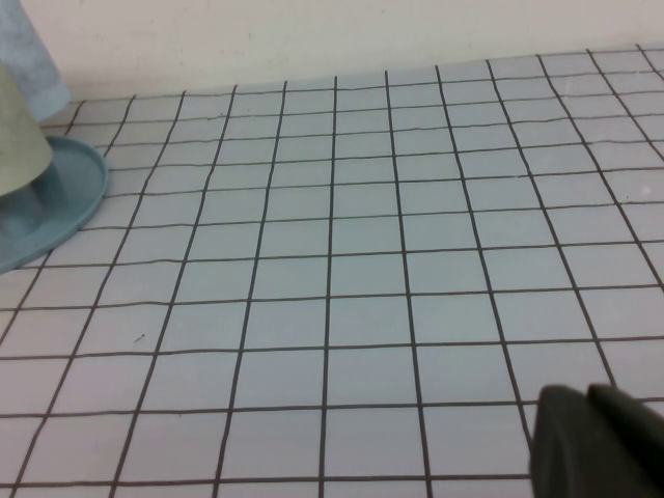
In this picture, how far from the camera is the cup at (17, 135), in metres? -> Its depth is about 0.368 metres.
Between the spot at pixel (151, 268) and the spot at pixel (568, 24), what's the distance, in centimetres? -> Roughly 39.9 centimetres.
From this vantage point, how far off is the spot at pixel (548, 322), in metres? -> The camera is 0.326 metres from the spot at pixel (548, 322).
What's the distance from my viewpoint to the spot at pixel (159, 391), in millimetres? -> Depth: 307 millimetres.
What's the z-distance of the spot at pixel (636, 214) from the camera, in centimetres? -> Looks like 38.6 centimetres.
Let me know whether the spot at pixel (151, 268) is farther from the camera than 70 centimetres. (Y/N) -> N
